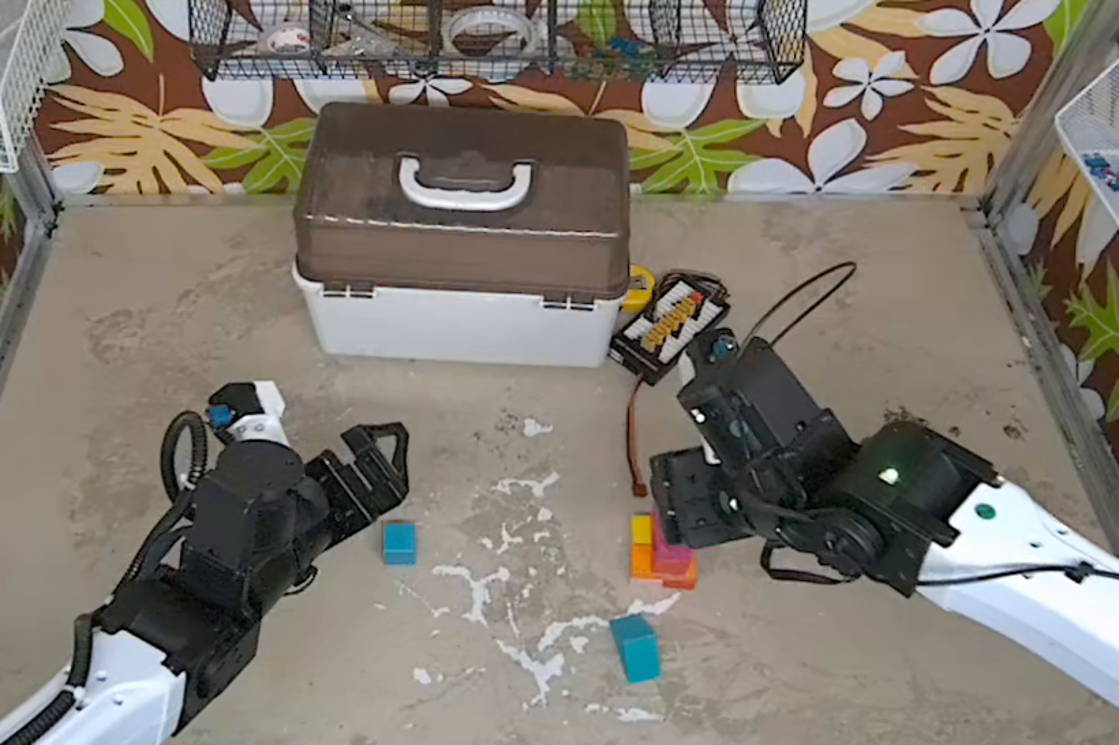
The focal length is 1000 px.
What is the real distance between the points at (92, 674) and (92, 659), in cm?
2.2
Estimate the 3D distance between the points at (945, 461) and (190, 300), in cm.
83.3
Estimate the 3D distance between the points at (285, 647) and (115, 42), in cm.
66.2
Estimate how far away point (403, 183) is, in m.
0.944
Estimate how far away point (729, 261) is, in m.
1.184
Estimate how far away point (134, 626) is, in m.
0.600
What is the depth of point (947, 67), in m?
1.120
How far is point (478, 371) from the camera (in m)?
1.071
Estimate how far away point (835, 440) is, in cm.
59.3
